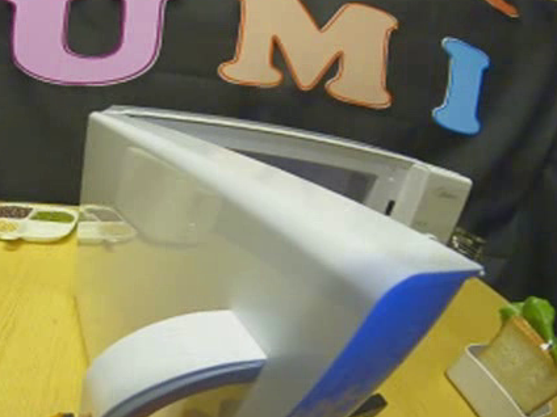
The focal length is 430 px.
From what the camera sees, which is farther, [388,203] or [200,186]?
[388,203]

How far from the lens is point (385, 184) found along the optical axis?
46.7 centimetres

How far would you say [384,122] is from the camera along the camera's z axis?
0.855m

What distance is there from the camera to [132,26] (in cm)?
64.0

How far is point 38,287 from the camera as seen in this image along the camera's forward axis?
1.320ft

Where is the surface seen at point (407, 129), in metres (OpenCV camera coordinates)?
(0.297, -0.196, 0.877)

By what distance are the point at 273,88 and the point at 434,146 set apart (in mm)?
406

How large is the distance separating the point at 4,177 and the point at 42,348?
508 millimetres

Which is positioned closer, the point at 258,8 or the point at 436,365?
the point at 436,365

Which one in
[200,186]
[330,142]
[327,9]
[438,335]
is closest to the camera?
[200,186]

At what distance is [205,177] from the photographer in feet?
0.448

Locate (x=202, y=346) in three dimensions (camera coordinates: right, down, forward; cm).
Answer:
(-1.7, 3.8, 9.6)

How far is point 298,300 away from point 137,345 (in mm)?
42

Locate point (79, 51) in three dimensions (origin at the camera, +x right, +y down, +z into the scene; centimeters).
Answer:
(-30.7, -32.3, 62.6)

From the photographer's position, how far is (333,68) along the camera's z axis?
2.552 feet

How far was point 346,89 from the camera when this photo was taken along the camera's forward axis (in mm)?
801

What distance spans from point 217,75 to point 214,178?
64.2 cm

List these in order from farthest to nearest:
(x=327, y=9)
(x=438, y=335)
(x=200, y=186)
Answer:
1. (x=327, y=9)
2. (x=438, y=335)
3. (x=200, y=186)

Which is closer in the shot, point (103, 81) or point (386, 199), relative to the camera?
point (386, 199)

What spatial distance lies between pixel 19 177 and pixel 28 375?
1.773 ft

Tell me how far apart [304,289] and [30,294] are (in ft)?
1.340

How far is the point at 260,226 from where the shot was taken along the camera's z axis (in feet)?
0.353

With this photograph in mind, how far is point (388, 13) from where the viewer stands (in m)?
0.775
